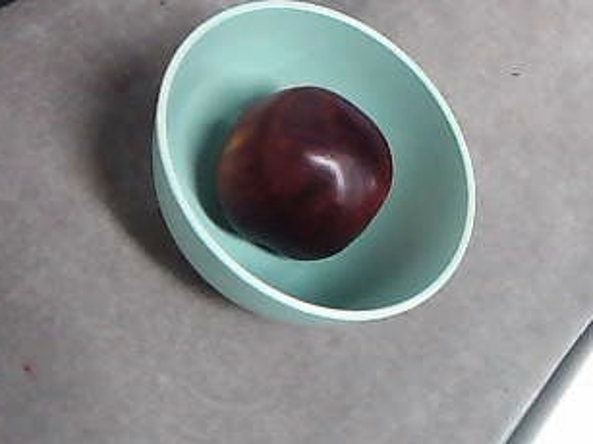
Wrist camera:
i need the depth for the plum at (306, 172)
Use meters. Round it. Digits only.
0.30
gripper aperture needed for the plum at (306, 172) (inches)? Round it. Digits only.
2
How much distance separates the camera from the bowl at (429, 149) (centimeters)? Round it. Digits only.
34
